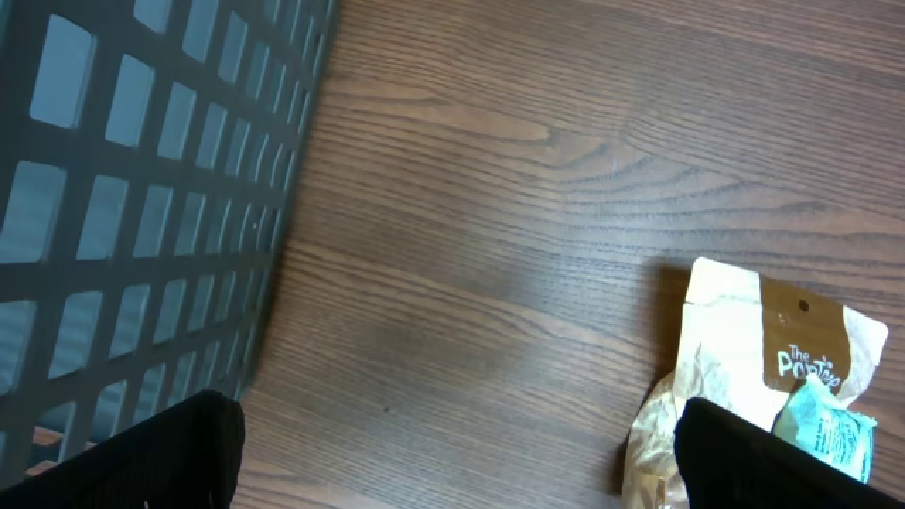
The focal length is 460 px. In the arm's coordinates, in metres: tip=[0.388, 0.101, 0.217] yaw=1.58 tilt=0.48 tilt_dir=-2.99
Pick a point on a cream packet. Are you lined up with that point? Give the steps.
Cream packet: at (768, 332)
Where the gripper would land: (474, 309)
Offset right in the picture ≈ 0.166 m
Offset up in the picture ≈ -0.006 m
Picture right, in the arm's axes = (cos(yaw), sin(yaw)) = (cos(1.58), sin(1.58)) = (-0.009, 1.000)
Picture up, in the arm's axes = (-sin(yaw), cos(yaw)) = (-1.000, -0.009)
Move = offset right * picture right + offset up * picture up = 0.166 * (-0.009, 1.000) + (-0.006) * (-1.000, -0.009) = (0.005, 0.166) m
Target = tip + move = (0.388, 0.101) + (0.005, 0.166) = (0.393, 0.267) m
Length of the move = sqrt(0.005^2 + 0.166^2) = 0.166 m
Lined up (within 0.02 m)? 0.166 >= 0.02, so no
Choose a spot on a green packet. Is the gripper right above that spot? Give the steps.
Green packet: at (827, 430)
Where the gripper would land: (474, 309)
Offset right in the picture ≈ 0.185 m
Offset up in the picture ≈ -0.053 m
Picture right, in the arm's axes = (cos(yaw), sin(yaw)) = (cos(1.58), sin(1.58)) = (-0.009, 1.000)
Picture up, in the arm's axes = (-sin(yaw), cos(yaw)) = (-1.000, -0.009)
Move = offset right * picture right + offset up * picture up = 0.185 * (-0.009, 1.000) + (-0.053) * (-1.000, -0.009) = (0.051, 0.185) m
Target = tip + move = (0.388, 0.101) + (0.051, 0.185) = (0.439, 0.286) m
Length of the move = sqrt(0.051^2 + 0.185^2) = 0.192 m
Lined up (within 0.02 m)? 0.192 >= 0.02, so no
